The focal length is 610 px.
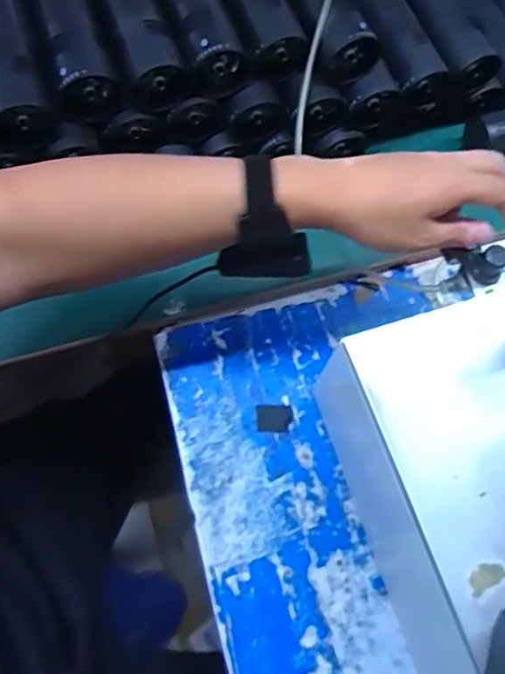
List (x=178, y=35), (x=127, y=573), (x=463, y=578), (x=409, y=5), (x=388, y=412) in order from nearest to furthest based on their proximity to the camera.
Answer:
(x=463, y=578) < (x=388, y=412) < (x=178, y=35) < (x=409, y=5) < (x=127, y=573)

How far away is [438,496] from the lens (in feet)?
1.35

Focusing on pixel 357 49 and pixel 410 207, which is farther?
pixel 357 49

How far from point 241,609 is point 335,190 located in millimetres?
350

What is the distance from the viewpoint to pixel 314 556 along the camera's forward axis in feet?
1.77

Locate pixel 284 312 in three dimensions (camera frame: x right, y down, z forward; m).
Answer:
(0.032, -0.026, 0.609)

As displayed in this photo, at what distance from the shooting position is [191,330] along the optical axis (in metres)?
0.59

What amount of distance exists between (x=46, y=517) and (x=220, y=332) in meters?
0.32

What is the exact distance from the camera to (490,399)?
43.0 centimetres

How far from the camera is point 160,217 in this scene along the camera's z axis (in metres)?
0.40

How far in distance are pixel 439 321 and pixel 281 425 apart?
0.19m

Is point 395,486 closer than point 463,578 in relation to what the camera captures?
No

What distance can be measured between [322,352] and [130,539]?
789 mm

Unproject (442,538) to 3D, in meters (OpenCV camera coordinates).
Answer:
(0.122, 0.128, 0.403)

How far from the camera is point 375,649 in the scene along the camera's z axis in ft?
1.71

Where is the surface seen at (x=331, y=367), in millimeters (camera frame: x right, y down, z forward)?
(76, 28, 585)

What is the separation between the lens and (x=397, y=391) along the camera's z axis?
436mm

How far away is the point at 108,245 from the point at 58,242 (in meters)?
0.03

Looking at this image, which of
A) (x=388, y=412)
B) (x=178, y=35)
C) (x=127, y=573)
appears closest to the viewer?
(x=388, y=412)

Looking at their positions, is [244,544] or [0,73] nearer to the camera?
[0,73]

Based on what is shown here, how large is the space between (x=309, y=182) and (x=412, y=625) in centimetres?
37.6

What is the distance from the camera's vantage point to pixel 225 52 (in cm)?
50.8

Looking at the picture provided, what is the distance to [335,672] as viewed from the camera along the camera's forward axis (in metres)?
0.51
